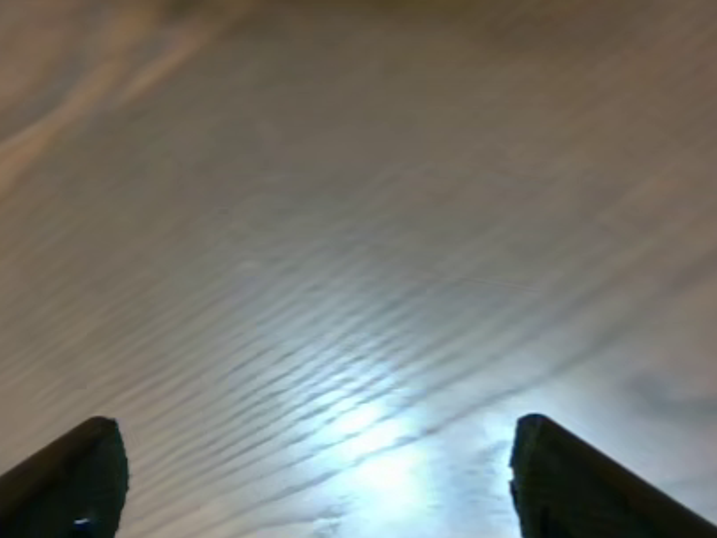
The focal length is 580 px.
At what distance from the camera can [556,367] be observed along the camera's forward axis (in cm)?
21.5

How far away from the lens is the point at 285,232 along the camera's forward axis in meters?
0.203

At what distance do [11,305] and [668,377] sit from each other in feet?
0.812

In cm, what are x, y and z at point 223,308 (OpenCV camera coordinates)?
(-5.1, 1.5, 21.2)

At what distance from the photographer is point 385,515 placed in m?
0.237

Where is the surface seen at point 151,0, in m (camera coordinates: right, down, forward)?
(-0.068, -0.088, 0.180)

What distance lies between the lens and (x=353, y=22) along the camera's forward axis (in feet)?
0.596

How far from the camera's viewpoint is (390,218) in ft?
0.658

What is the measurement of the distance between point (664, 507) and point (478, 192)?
0.461ft

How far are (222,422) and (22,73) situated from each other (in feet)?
0.488

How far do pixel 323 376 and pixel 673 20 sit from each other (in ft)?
0.539

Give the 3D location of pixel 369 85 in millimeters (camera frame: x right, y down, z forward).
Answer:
(3, -60, 187)

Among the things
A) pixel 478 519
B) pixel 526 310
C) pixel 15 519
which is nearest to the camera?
pixel 15 519

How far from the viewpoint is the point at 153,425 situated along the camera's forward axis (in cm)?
22.8

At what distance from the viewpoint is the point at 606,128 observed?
7.48 inches

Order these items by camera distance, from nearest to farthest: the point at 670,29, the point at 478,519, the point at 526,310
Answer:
the point at 670,29 < the point at 526,310 < the point at 478,519

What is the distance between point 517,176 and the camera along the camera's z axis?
7.68 inches

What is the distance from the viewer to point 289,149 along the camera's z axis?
194mm

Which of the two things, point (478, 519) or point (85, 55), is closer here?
point (85, 55)

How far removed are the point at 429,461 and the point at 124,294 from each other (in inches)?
5.27

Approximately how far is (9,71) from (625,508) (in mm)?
216

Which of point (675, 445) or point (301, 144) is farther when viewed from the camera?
point (675, 445)

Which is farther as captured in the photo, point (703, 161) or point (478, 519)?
point (478, 519)
